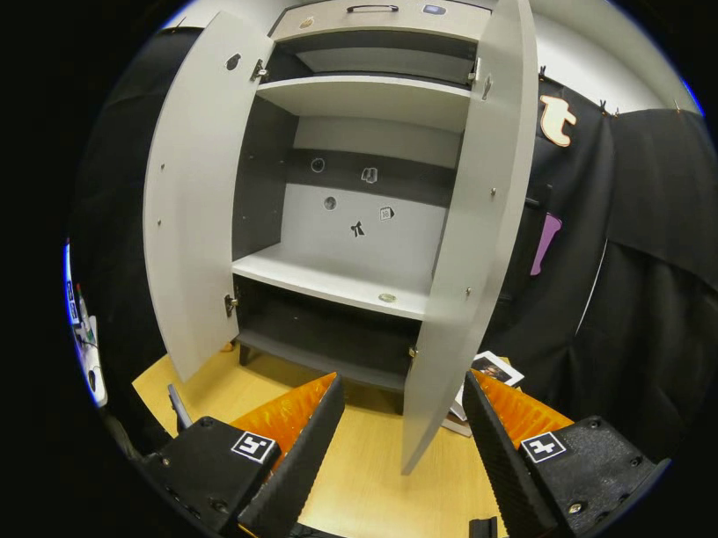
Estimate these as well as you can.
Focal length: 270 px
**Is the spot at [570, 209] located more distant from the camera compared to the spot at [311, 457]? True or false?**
true

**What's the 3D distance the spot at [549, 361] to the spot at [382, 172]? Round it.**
118 cm

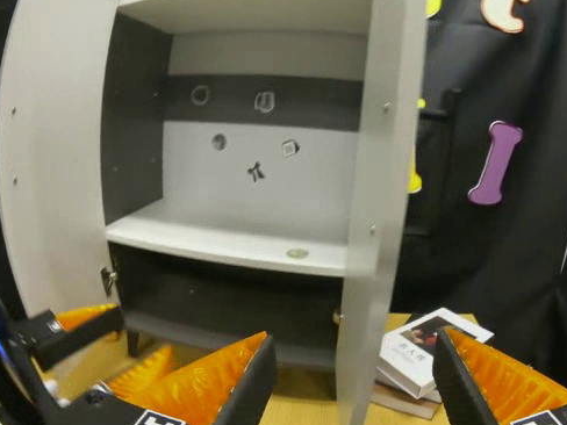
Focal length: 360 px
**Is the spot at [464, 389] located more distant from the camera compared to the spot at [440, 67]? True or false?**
false

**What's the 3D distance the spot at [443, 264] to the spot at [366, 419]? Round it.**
68 cm

